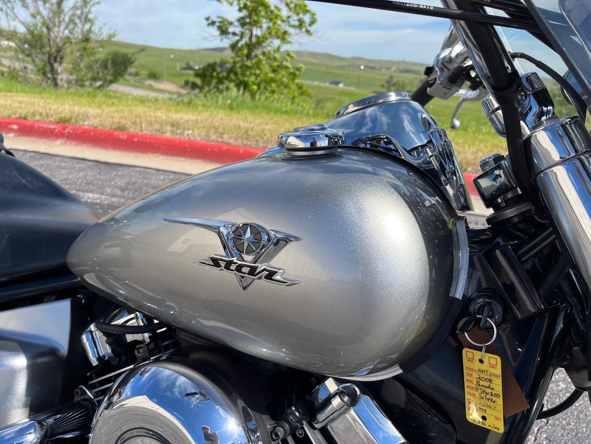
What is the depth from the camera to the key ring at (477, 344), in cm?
79.6
